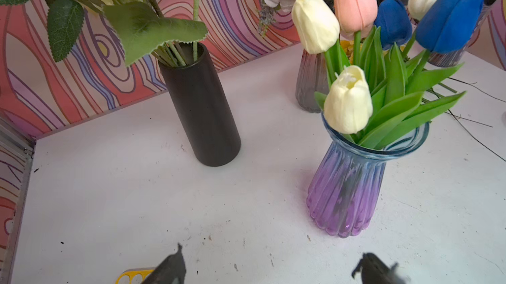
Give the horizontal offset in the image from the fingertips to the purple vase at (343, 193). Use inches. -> right 3.7
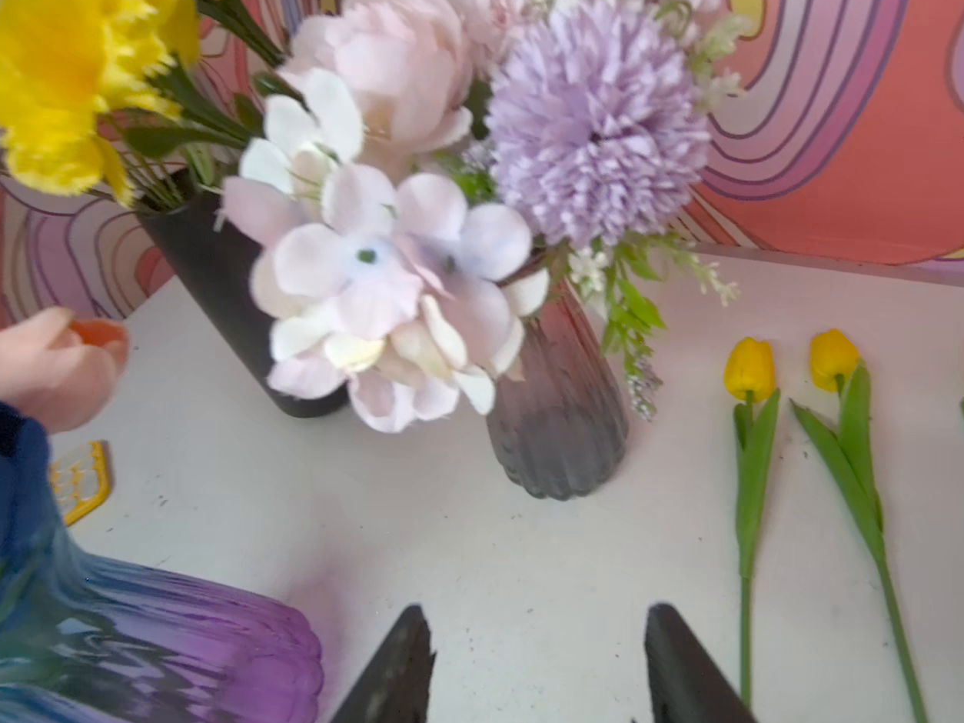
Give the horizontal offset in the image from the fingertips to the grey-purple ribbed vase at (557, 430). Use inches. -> right 0.5
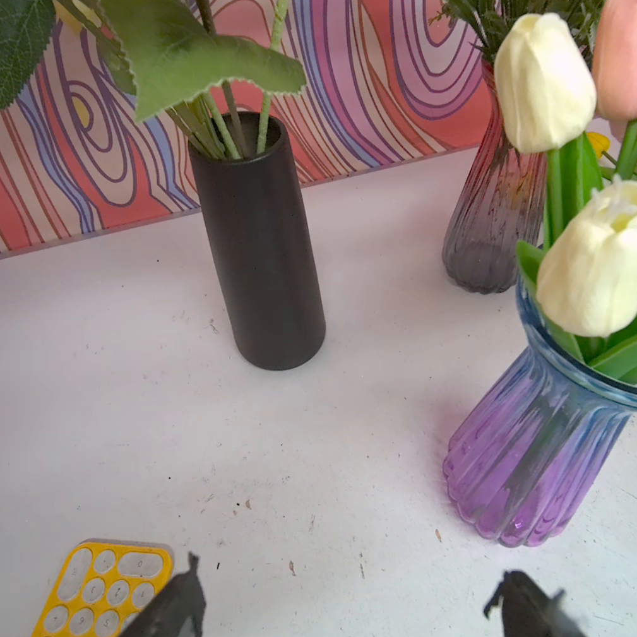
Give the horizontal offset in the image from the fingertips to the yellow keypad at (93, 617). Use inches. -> left 7.4
